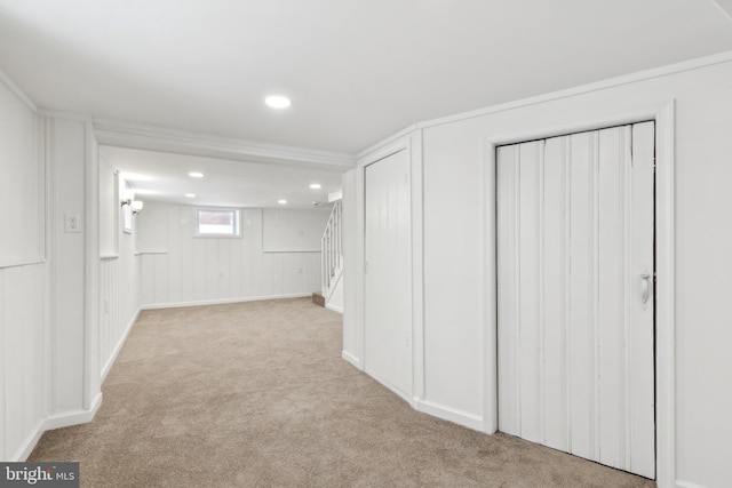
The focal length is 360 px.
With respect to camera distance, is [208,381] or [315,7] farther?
[208,381]

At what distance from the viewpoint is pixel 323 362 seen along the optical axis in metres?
3.78

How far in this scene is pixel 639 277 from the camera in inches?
76.4

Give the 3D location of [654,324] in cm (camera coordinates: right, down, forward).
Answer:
(155, 43, 190)

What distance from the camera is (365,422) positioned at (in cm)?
250

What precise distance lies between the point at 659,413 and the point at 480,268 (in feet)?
3.83

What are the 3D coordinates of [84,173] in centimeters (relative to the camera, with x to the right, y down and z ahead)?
(-199, -50, 251)

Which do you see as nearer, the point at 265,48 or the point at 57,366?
the point at 265,48

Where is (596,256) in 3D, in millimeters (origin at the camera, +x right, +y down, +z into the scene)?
(1341, 73, 2068)

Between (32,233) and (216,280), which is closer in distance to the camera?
(32,233)

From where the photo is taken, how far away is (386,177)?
3.19 m

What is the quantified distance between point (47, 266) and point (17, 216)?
0.46m

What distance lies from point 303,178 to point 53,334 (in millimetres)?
3150

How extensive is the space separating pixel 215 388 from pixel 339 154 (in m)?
2.43

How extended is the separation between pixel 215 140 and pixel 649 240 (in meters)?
3.09

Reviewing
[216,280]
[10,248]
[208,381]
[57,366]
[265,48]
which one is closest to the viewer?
[265,48]

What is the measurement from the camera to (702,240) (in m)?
1.74

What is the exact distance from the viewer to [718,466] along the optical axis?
5.55 feet

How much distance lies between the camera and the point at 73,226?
2479mm

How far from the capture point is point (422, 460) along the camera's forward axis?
2055 mm

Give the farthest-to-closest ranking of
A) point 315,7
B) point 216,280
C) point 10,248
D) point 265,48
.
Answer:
point 216,280 → point 10,248 → point 265,48 → point 315,7

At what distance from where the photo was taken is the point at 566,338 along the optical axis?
2164mm

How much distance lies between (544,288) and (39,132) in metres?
3.46
